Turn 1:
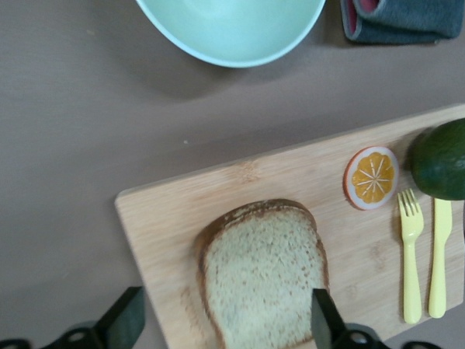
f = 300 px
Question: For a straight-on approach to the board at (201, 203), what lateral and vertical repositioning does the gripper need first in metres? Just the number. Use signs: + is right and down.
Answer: [-0.026, -0.039]

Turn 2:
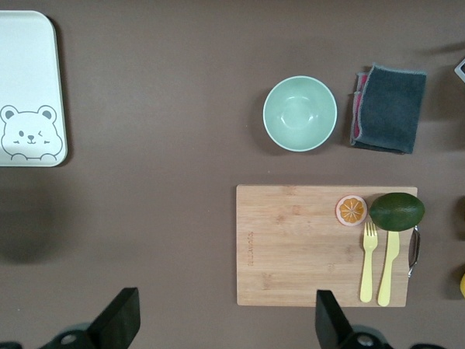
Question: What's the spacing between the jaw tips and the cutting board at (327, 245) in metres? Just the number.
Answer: 0.433

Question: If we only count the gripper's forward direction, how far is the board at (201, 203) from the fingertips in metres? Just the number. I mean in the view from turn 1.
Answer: 0.075

